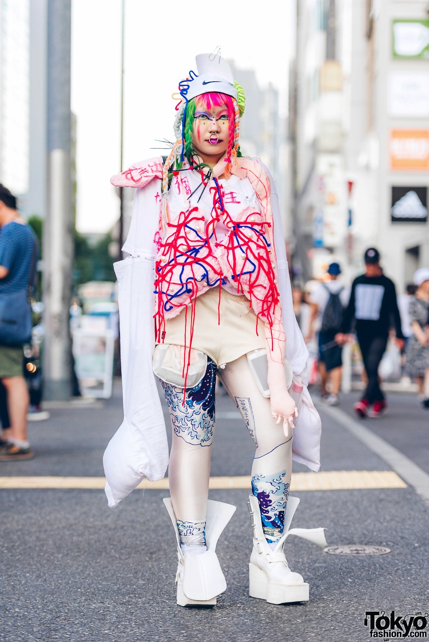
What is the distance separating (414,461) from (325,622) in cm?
361

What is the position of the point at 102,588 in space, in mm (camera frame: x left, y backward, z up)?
(410, -3598, -980)

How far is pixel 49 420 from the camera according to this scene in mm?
9672

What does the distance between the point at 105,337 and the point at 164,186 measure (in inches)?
445

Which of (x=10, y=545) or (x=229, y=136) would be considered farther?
(x=10, y=545)

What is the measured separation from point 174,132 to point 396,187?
79.7ft

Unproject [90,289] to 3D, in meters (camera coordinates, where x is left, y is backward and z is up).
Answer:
(9.13, -72.31, 2.28)

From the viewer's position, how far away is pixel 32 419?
9.73m

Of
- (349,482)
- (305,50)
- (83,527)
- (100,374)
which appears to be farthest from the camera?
(305,50)

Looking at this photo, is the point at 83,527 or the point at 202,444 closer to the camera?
the point at 202,444

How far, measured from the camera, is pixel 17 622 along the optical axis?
124 inches

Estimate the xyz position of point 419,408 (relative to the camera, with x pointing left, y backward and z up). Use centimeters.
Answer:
(-235, -1130, -100)

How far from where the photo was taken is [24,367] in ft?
23.1

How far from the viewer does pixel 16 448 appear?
6.89 m

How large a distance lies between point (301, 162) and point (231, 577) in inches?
2442

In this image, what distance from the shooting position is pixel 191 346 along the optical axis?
126 inches

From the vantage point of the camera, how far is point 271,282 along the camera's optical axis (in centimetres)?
322

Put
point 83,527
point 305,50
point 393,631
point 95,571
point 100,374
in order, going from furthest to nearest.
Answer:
point 305,50
point 100,374
point 83,527
point 95,571
point 393,631

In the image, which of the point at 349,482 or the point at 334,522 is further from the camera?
the point at 349,482

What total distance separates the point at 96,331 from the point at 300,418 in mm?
11405

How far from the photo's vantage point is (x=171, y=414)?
10.8 feet

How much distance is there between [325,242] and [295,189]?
41.7 metres

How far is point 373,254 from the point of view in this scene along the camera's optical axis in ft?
32.5
